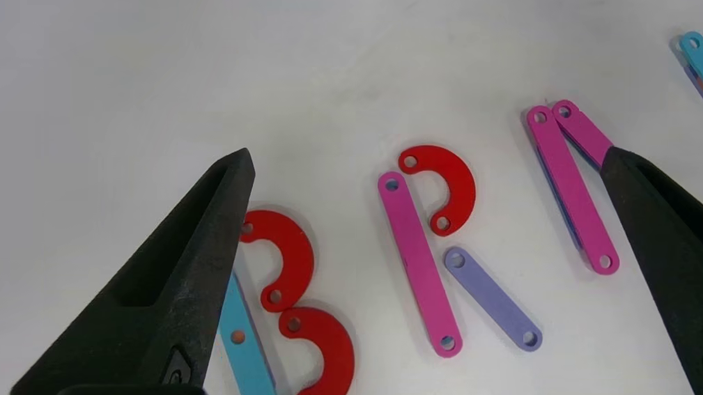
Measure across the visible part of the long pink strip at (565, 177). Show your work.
Actual span ≈ 13.0 cm
Edges: (534, 107), (609, 274)
Span in the image = √((609 - 534)² + (274 - 107)²) = 183 px
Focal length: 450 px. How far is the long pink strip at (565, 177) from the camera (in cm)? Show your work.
Distance = focal length · actual span / span in the image = 450 · 13.0 / 183 = 32.0 cm
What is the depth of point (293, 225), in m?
0.311
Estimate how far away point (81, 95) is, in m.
0.336
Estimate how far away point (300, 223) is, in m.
0.319
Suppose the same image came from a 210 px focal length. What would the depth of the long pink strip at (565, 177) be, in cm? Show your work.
Distance = focal length · actual span / span in the image = 210 · 13.0 / 183 = 14.9 cm
